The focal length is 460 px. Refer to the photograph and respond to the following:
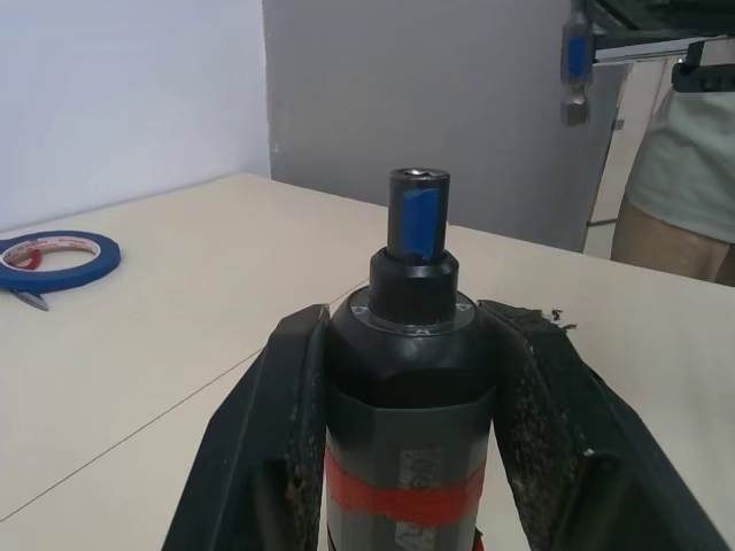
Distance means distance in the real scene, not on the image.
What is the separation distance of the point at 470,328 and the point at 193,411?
226 millimetres

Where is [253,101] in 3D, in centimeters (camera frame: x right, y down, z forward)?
(-18.7, -29.0, 74.6)

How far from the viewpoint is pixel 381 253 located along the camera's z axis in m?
0.084

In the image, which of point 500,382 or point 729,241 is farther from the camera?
point 729,241

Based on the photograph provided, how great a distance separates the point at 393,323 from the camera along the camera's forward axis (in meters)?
0.081

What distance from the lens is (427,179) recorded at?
2.93 inches

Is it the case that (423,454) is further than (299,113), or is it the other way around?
(299,113)

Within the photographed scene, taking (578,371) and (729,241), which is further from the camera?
(729,241)

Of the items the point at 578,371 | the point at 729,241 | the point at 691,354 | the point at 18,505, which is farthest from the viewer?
the point at 729,241

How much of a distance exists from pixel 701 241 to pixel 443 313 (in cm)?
89.4

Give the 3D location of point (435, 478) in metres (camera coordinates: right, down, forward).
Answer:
(0.013, 0.037, 0.082)

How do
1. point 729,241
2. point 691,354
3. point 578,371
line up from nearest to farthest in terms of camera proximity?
point 578,371
point 691,354
point 729,241

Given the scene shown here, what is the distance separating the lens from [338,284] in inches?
16.20

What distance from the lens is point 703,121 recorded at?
27.78 inches

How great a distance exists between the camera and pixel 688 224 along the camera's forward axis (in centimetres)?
77.0

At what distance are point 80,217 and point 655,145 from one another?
0.892 m

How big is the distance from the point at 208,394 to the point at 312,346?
224 mm

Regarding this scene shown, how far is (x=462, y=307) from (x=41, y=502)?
0.746 ft

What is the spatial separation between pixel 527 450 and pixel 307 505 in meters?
0.035

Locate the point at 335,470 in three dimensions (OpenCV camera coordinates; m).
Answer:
(-0.006, 0.039, 0.090)

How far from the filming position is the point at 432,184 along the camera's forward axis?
0.074 meters

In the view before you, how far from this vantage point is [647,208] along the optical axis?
2.632 feet

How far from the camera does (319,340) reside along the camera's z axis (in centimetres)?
8.1
